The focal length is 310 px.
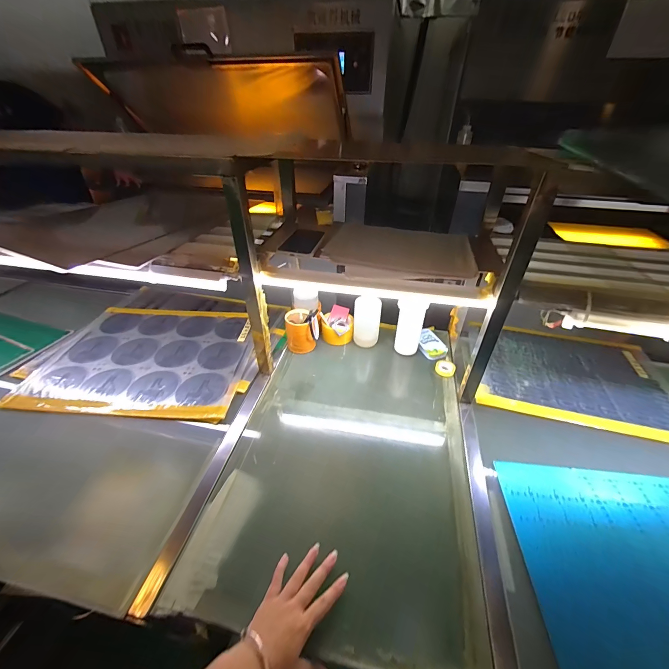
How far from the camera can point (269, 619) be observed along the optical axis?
41.0 cm

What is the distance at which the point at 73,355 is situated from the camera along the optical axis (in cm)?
82.7

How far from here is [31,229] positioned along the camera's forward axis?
3.297 ft

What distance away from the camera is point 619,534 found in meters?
0.54

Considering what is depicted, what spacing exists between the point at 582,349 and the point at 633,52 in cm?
175.7

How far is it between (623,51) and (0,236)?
2.86 metres

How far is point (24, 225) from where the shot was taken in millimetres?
981

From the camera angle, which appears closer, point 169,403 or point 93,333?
point 169,403

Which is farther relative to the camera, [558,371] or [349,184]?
[349,184]

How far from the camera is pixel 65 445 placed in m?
0.62

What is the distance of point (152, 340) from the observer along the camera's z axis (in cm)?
89.7

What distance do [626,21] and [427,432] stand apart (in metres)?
2.28

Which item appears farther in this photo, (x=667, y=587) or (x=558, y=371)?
(x=558, y=371)

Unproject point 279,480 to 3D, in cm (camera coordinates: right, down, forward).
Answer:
(-10.6, 28.2, 59.8)

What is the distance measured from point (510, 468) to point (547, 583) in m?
0.19

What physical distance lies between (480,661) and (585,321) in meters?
0.55

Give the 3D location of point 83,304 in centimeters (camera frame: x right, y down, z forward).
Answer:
(-98.3, -11.7, 121.2)

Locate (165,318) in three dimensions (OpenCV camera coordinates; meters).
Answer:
(-0.536, -0.052, 0.981)

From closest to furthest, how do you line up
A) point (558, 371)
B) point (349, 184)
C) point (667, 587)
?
point (667, 587) < point (558, 371) < point (349, 184)

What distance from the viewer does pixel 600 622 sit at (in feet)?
1.44

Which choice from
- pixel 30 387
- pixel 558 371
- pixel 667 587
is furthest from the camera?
pixel 558 371

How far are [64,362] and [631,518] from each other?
1277 mm

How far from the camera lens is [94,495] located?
0.60 metres
